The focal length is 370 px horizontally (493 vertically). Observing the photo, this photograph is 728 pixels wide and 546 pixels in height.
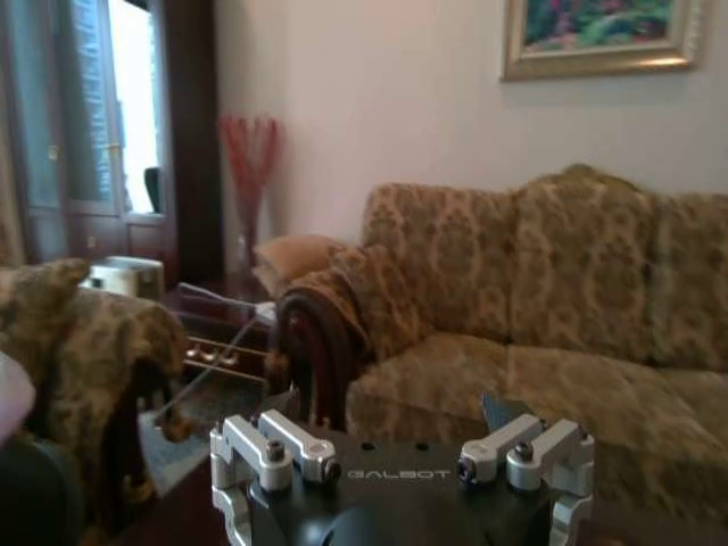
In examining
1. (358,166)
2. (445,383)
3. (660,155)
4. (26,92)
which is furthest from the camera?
(26,92)

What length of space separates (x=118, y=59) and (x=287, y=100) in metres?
1.032

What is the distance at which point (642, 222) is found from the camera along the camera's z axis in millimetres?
1542

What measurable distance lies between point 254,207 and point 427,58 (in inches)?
47.78

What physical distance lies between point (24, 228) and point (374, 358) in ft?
9.456

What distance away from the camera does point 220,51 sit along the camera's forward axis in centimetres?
245.8

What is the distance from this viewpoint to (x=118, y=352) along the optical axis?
1.024m

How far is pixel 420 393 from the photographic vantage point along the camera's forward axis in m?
1.250

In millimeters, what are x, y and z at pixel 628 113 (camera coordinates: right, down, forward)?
(1238, -599, 1749)

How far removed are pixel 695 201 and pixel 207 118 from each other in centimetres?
260.2

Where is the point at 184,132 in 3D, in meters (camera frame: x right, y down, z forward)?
(-1.118, -0.680, 2.246)

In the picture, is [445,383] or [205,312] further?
[205,312]

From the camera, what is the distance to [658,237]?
1.518 metres

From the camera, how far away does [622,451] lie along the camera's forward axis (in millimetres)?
1012

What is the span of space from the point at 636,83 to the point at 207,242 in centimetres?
250.1

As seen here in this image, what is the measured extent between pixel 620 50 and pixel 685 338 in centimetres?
102.5

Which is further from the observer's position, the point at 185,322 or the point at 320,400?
the point at 185,322

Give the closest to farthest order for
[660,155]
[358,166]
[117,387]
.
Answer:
[117,387]
[660,155]
[358,166]

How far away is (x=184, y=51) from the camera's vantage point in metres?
2.207

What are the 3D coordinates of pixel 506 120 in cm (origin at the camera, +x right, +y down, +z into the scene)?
(72.5, -63.2, 193.2)

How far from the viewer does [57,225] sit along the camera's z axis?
8.481ft

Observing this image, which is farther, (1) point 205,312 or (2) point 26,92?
(2) point 26,92

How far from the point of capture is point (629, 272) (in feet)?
5.029
